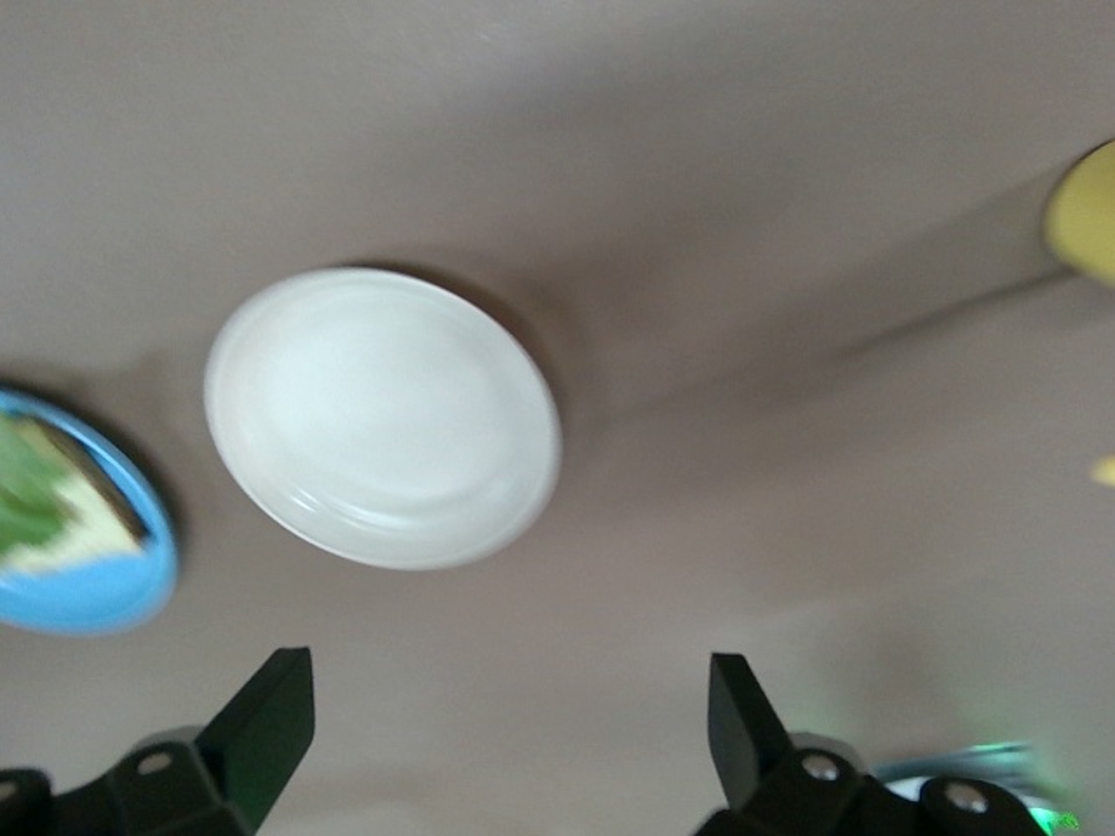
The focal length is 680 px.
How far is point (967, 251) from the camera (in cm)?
34.6
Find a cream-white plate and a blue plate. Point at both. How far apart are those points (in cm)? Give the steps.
Cream-white plate: at (380, 417), depth: about 40.6 cm
Blue plate: at (107, 596), depth: about 48.1 cm
Difference in the image plane: about 25.4 cm
Depth difference = 48.1 - 40.6 = 7.5 cm
Straight-line distance = sqrt(difference in the image plane^2 + depth difference^2) = sqrt(25.4^2 + 7.5^2) = 26.5 cm
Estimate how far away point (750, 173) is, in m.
0.329
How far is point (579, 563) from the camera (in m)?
0.467
